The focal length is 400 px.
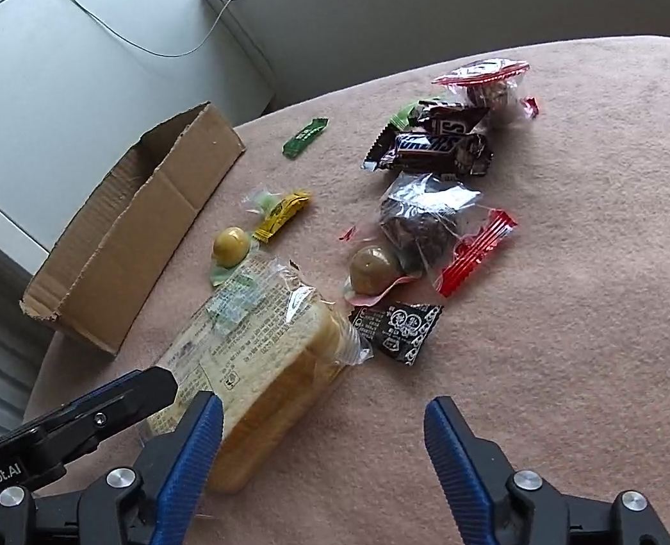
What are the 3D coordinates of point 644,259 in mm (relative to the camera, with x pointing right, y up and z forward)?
(137, 9, 135)

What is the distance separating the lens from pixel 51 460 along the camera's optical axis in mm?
97

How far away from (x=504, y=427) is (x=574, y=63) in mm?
279

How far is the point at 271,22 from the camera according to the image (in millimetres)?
703

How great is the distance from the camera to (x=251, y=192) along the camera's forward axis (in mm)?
323

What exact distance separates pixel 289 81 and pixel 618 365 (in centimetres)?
87.5

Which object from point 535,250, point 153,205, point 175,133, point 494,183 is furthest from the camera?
point 175,133

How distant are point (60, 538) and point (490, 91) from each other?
9.87 inches

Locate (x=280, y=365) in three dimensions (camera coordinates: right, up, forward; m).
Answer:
(-0.021, -0.036, 0.150)

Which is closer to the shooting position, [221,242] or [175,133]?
[221,242]

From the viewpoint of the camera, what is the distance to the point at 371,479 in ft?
0.45

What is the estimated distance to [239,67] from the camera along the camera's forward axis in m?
0.76

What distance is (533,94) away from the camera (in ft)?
0.78

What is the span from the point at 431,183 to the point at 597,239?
0.286ft

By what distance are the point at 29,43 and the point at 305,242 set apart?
0.52m

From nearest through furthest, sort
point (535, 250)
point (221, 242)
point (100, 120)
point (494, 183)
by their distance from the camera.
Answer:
1. point (535, 250)
2. point (494, 183)
3. point (221, 242)
4. point (100, 120)

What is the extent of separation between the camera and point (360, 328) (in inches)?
7.20

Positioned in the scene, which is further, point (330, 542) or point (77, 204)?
point (77, 204)

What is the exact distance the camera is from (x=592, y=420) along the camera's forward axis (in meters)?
0.11

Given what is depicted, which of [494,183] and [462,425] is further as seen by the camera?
[494,183]

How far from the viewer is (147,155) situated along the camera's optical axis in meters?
0.45

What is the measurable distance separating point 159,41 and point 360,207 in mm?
596

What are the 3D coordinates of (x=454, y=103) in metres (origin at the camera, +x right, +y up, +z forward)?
(0.068, 0.096, 0.203)
